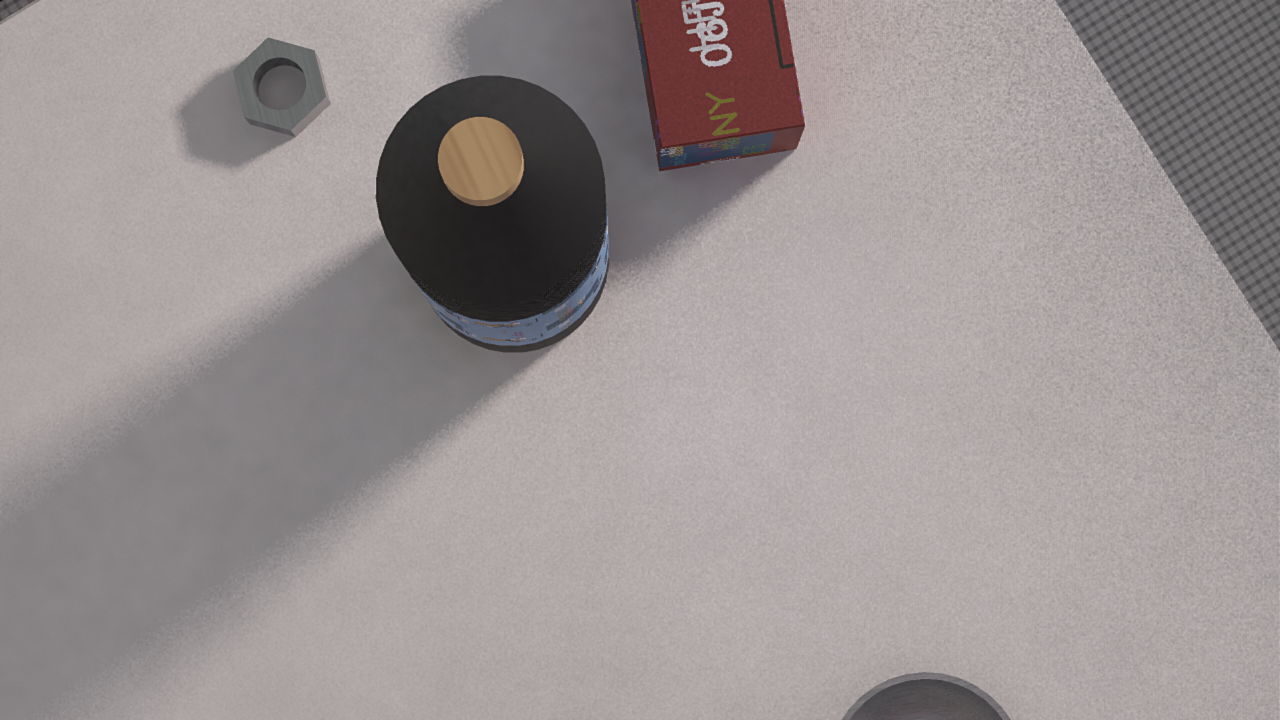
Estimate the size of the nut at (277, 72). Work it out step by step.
Real span: about 4.7 cm
Opposite edges: (269, 38), (293, 136)
Span in pixels = sqrt((293 - 269)^2 + (136 - 38)^2) = 101 px
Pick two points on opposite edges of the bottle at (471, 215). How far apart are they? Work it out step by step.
Real span: about 8.6 cm
Opposite edges: (380, 221), (606, 207)
Span in pixels = sqrt((606 - 380)^2 + (221 - 207)^2) = 226 px
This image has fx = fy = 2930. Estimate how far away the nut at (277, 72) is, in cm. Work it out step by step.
Distance from the camera = focal length * real span / span in pixels = 2930 * 4.7 / 101 = 136.3 cm
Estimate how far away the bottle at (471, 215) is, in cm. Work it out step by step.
Distance from the camera = focal length * real span / span in pixels = 2930 * 8.6 / 226 = 111.5 cm
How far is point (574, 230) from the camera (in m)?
1.108
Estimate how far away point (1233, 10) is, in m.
2.103
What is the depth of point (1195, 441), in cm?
134.9
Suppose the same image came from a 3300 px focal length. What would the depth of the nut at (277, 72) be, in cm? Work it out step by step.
Distance from the camera = focal length * real span / span in pixels = 3300 * 4.7 / 101 = 153.6 cm
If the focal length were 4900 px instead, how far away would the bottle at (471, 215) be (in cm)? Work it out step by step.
Distance from the camera = focal length * real span / span in pixels = 4900 * 8.6 / 226 = 186.5 cm
